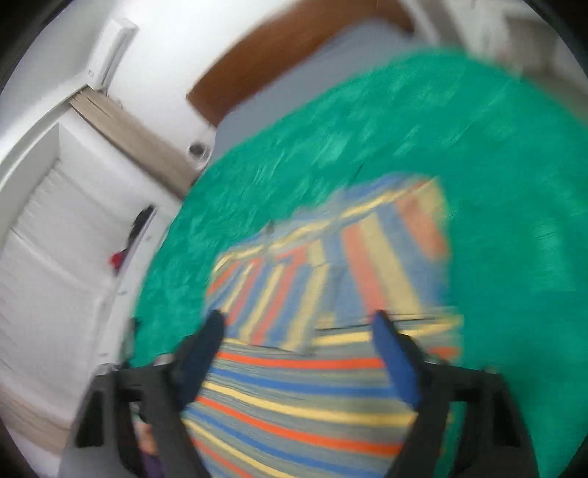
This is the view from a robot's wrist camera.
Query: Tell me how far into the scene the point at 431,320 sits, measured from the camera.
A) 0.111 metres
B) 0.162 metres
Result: B) 0.162 metres
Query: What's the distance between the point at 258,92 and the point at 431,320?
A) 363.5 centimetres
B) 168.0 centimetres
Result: B) 168.0 centimetres
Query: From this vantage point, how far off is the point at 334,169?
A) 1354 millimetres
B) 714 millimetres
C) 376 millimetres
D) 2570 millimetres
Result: C) 376 millimetres
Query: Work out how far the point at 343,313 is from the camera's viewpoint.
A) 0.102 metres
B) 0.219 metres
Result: B) 0.219 metres
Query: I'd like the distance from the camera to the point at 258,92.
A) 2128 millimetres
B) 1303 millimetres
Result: B) 1303 millimetres
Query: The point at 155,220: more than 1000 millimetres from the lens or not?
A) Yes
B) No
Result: A) Yes
